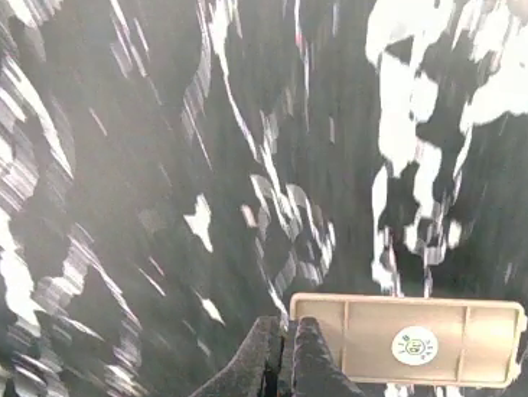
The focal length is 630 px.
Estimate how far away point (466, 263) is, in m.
0.201
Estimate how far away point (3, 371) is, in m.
0.300
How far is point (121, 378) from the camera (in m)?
0.273
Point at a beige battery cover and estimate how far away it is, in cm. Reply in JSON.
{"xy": [400, 338], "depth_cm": 16.3}
